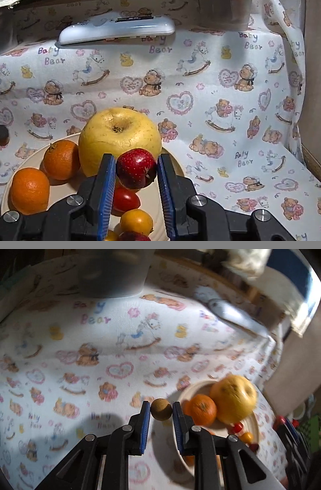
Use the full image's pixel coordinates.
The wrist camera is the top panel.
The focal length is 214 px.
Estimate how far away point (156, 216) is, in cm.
18.5
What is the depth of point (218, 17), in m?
0.260
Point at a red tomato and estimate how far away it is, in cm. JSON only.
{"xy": [126, 201], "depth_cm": 18.5}
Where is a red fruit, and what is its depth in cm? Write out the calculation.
Position in the image: (137, 168)
Edges: (129, 150), (144, 187)
Size in the image = sqrt((144 - 129)^2 + (187 - 150)^2) = 40 px
Actual size ≈ 2.4 cm
Depth = focal length * actual size / size in the image = 214 * 2.4 / 40 = 12.8 cm
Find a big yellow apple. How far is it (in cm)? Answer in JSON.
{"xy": [119, 140], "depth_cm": 19.1}
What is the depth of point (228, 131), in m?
0.271
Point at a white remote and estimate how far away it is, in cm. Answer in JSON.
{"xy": [117, 29], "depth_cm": 23.0}
